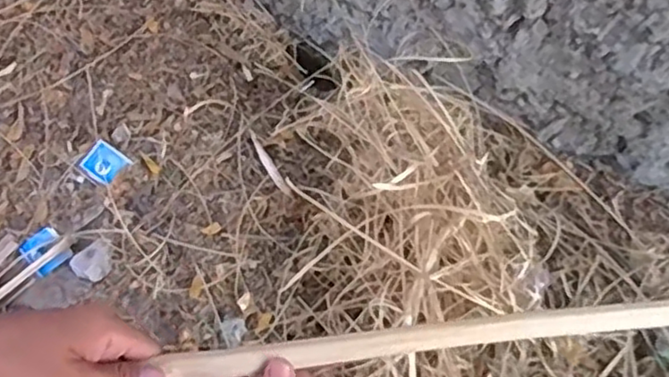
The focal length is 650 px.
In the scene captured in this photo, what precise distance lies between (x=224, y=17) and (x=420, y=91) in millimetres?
408

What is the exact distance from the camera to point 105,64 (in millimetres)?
1075

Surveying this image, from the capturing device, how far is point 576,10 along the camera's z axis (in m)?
0.908

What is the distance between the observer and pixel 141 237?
0.960 m

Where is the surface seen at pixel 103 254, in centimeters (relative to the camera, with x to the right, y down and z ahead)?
(-34.7, 9.9, 93.8)

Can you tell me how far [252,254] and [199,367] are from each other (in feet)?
1.821

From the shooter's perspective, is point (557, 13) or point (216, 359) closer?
point (216, 359)

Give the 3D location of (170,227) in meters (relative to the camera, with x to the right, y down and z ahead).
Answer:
(-0.253, 0.059, 0.972)

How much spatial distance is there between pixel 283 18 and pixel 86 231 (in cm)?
52.1

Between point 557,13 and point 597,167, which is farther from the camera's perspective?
point 597,167

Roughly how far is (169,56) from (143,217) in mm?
303

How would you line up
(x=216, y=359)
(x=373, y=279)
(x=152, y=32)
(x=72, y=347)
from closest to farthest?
(x=72, y=347)
(x=216, y=359)
(x=373, y=279)
(x=152, y=32)

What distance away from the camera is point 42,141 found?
1.011 meters

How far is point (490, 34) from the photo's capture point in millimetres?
989

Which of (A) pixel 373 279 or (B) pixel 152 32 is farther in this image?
(B) pixel 152 32

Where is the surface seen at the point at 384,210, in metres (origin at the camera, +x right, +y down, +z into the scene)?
(0.064, 0.030, 0.886)

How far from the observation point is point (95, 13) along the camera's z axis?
110.5 cm

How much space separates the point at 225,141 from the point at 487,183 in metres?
0.406

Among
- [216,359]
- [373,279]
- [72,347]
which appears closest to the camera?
[72,347]

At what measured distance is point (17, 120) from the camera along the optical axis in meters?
1.017

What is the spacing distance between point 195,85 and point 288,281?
387 millimetres

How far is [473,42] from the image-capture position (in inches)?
39.77

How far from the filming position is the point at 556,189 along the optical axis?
1.047m
